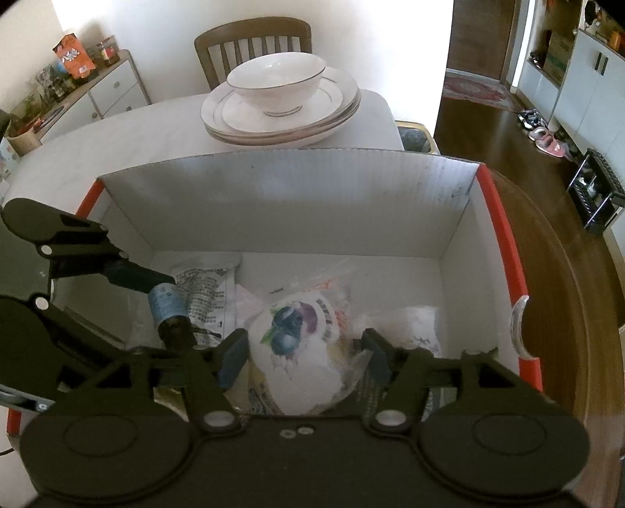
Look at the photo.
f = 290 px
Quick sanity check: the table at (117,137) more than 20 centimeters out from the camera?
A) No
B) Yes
B)
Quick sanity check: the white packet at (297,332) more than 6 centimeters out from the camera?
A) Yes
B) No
A)
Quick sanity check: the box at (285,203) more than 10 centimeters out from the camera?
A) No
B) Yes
B)
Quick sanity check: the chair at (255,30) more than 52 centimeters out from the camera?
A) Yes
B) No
A)
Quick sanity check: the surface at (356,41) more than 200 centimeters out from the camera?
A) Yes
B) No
B)
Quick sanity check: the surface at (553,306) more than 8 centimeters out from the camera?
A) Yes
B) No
A)
